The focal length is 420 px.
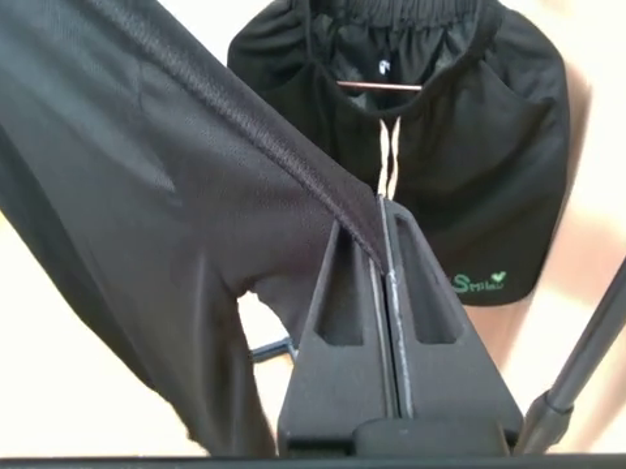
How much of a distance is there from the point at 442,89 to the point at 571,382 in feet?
1.072

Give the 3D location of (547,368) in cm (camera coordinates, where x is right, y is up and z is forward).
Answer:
(42.0, -24.0, 71.1)

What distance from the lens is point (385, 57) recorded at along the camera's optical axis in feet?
1.673

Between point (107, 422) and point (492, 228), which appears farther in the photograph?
point (107, 422)

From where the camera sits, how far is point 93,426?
1.077 metres

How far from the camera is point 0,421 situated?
1096 mm

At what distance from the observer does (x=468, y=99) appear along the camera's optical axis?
0.469 meters

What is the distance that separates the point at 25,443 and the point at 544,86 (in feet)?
4.285

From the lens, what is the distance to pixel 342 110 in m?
0.501

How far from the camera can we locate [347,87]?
1.733 feet

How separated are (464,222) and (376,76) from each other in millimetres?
229

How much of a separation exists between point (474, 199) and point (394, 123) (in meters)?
0.162

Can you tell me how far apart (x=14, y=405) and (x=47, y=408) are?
8.1 centimetres

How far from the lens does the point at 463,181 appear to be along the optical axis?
529 mm

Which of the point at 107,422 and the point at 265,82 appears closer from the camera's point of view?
the point at 265,82

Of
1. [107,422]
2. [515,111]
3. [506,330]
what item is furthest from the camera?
[107,422]

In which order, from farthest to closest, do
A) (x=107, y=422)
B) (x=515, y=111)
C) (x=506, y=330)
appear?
(x=107, y=422) → (x=506, y=330) → (x=515, y=111)

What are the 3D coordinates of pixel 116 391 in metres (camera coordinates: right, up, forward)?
(-0.506, -0.409, 1.133)

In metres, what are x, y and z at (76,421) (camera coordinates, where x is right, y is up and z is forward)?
(-0.583, -0.465, 1.087)

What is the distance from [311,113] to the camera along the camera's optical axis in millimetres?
523

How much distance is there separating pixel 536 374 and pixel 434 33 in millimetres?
627

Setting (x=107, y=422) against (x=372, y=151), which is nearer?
(x=372, y=151)

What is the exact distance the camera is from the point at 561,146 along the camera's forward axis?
473mm
